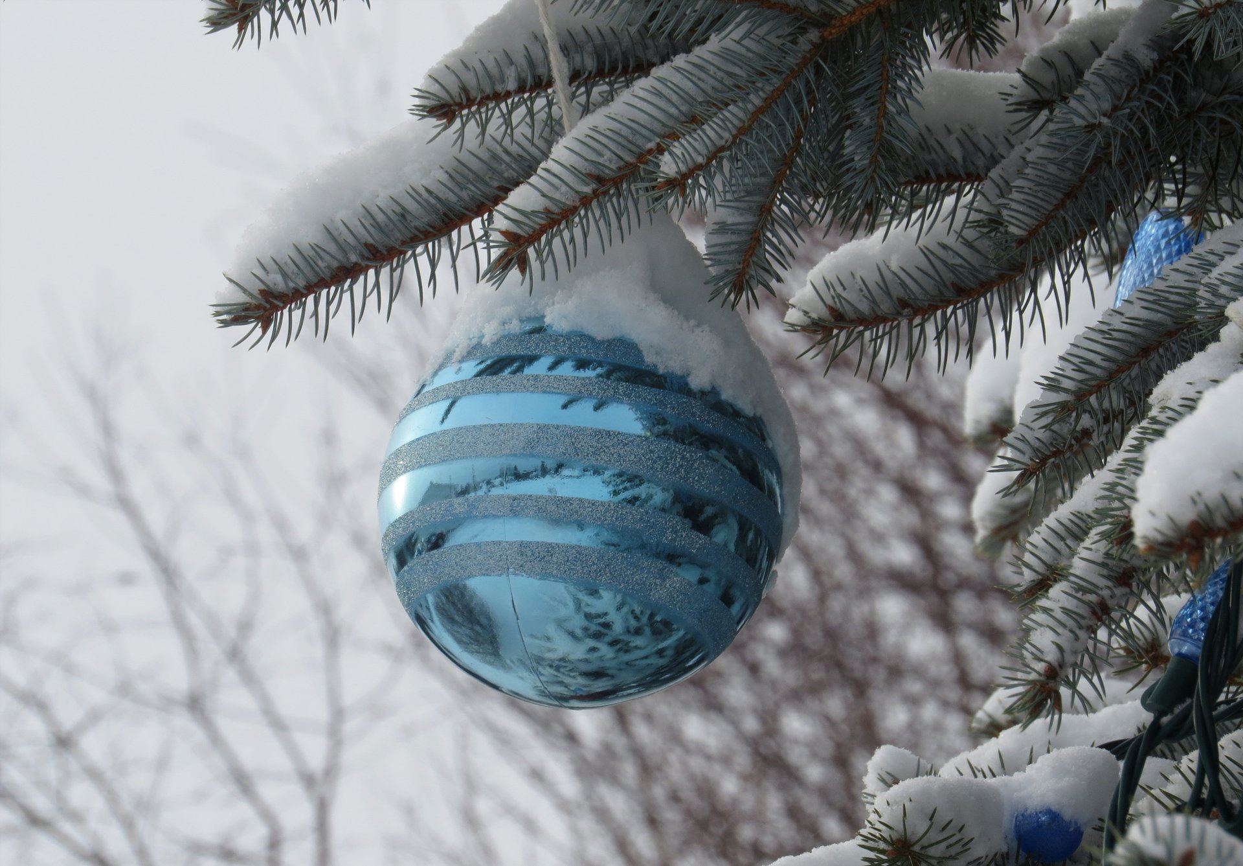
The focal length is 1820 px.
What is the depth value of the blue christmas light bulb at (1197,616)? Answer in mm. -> 476 millimeters.
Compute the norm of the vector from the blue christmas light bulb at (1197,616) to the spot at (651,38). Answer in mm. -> 220 millimeters.
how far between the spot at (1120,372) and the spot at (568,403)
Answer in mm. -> 146 millimeters.
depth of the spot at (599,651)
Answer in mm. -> 470 millimeters.
